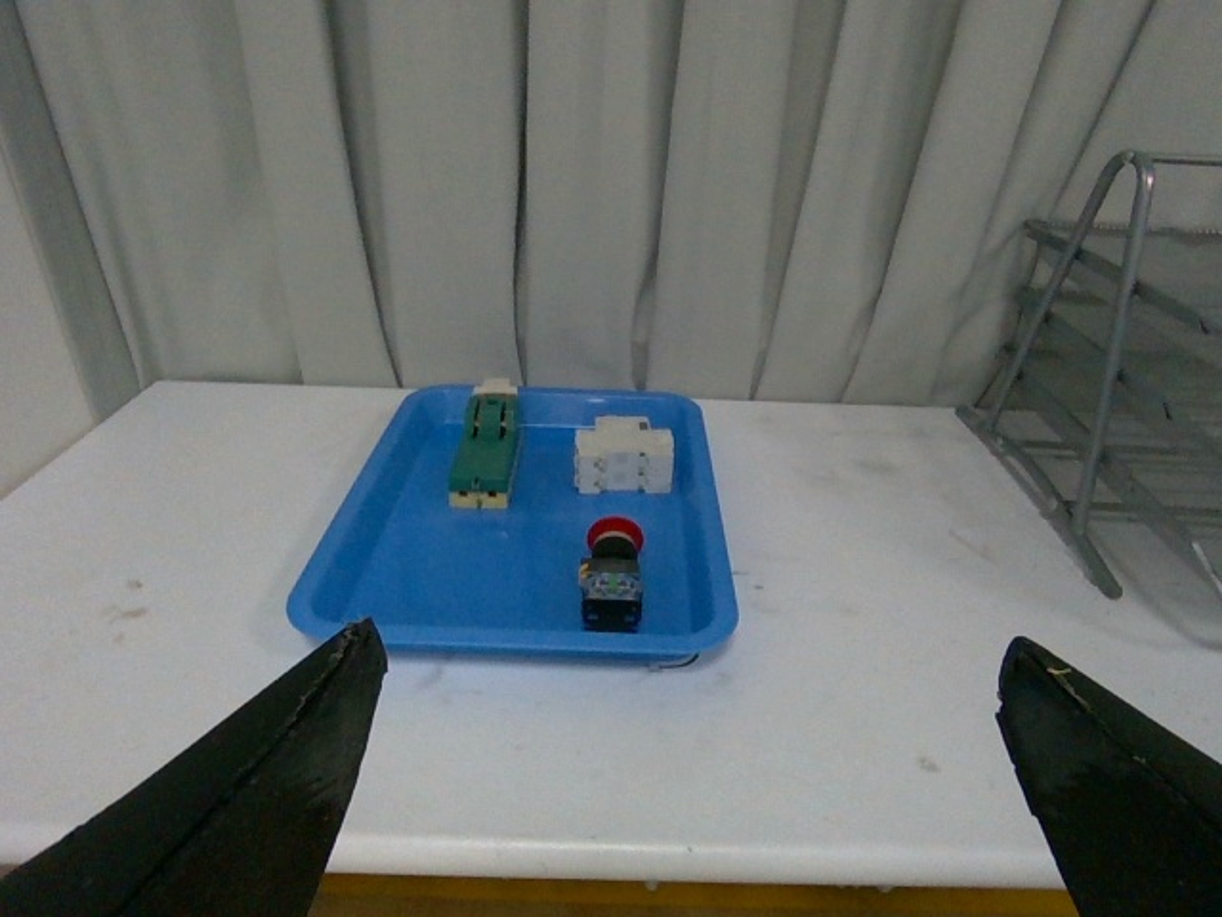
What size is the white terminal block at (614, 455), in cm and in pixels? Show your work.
Physical span ≈ 7.4 cm
Opposite edges: (575, 455), (673, 455)
Apparent span = 673 - 575 = 98 px
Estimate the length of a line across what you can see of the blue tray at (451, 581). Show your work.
Physical span ≈ 26.1 cm
Opposite edges: (338, 513), (722, 530)
Apparent span = √((722 - 338)² + (530 - 513)²) = 384 px
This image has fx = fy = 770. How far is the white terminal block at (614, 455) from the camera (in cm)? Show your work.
Distance from the camera = focal length · physical span / apparent span = 770 · 7.4 / 98 = 58.1 cm
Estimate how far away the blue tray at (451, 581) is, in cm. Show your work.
Distance from the camera = focal length · physical span / apparent span = 770 · 26.1 / 384 = 52.3 cm
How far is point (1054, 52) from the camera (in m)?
0.57
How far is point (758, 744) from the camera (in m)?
0.40
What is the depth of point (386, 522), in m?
0.56
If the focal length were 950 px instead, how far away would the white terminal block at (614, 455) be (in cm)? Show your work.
Distance from the camera = focal length · physical span / apparent span = 950 · 7.4 / 98 = 71.7 cm
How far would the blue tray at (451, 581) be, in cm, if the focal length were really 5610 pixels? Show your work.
Distance from the camera = focal length · physical span / apparent span = 5610 · 26.1 / 384 = 381.3 cm
